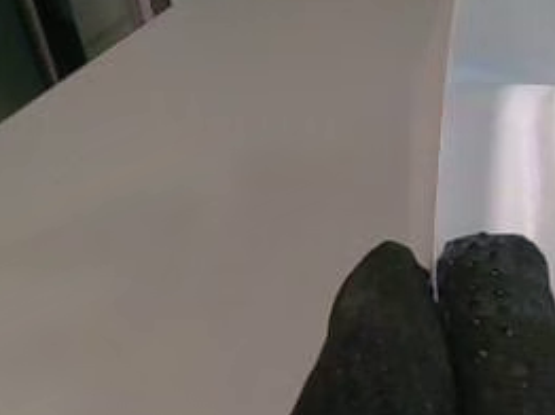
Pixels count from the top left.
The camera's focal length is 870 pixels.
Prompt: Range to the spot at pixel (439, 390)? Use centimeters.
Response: 6.8

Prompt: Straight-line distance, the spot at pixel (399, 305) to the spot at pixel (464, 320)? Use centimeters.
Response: 0.6

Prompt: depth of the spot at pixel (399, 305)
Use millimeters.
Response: 80

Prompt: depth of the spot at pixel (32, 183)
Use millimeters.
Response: 414

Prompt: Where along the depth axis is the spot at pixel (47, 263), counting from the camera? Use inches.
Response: 14.3

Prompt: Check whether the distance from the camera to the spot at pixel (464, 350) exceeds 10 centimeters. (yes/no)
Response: no

